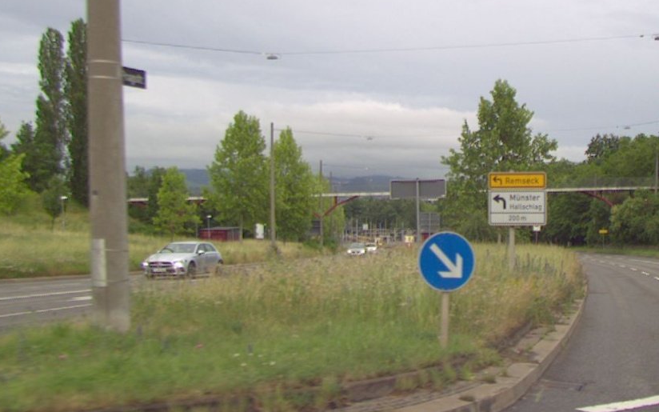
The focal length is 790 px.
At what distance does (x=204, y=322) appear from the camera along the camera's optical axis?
9.85 metres

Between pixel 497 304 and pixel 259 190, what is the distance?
5874 centimetres

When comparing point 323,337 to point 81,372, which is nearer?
point 81,372

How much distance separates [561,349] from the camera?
33.7ft

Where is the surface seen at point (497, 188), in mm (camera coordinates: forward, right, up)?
(16946, 3649, 361)

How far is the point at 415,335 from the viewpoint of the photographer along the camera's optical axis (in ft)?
28.0

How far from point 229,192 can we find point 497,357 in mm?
59761

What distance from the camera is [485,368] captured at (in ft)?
25.6

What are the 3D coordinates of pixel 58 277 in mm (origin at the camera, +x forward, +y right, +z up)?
(32576, -10609, -2733)

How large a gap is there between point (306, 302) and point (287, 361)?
4.02m

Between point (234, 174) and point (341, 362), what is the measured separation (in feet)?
202

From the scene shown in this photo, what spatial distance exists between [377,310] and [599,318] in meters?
7.19

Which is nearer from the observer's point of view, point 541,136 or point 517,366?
point 517,366

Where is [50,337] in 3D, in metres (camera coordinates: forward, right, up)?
(7.99, -2.68, -1.23)

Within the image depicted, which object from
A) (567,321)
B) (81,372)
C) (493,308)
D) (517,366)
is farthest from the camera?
(567,321)

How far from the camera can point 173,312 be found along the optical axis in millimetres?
10439

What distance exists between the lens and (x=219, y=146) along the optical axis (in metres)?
70.3

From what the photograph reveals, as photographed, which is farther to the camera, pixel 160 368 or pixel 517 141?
pixel 517 141

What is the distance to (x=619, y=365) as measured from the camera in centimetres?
903

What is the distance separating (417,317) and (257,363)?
3.50 metres

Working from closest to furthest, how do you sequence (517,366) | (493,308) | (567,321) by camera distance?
1. (517,366)
2. (493,308)
3. (567,321)

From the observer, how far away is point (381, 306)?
991 cm

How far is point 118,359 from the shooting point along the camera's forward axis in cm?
679
